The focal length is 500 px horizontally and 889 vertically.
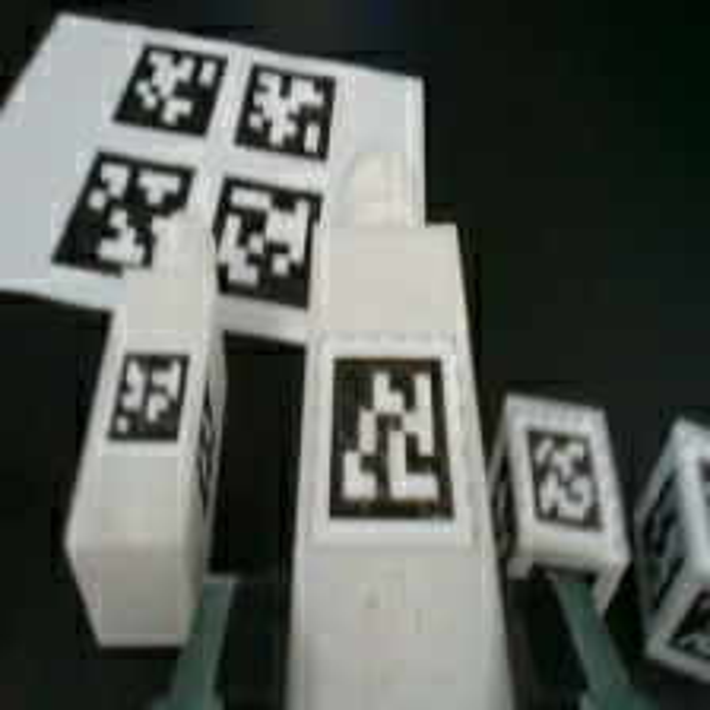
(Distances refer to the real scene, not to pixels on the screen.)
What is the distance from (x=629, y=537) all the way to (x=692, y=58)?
255 millimetres

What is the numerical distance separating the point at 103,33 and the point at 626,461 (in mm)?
296

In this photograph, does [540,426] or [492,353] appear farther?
[492,353]

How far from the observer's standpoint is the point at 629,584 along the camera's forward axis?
17.2cm

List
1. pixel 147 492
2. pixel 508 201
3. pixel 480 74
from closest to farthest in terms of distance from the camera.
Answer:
pixel 147 492 < pixel 508 201 < pixel 480 74

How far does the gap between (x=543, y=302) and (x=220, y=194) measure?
0.152m

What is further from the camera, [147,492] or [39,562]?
[39,562]

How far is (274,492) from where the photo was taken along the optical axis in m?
0.174

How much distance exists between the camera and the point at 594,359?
0.699 ft

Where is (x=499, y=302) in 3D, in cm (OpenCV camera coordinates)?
(6.2, -1.2, 22.3)

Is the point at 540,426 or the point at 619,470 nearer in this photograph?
the point at 540,426

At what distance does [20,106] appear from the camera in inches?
9.99

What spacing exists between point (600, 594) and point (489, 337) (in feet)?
0.265

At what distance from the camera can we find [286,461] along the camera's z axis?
0.180 m

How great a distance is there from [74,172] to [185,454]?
14.0cm

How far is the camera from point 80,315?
199 millimetres

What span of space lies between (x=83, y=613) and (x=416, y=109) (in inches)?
8.36

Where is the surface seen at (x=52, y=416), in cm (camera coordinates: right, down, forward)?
(-11.0, 1.4, 18.0)

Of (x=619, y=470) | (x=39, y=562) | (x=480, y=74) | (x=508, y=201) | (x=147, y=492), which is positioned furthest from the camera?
(x=480, y=74)

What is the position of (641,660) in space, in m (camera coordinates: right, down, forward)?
(0.090, 0.056, 0.161)

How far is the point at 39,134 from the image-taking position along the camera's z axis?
245 millimetres

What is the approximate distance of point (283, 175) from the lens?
0.247m

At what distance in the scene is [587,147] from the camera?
0.281 metres
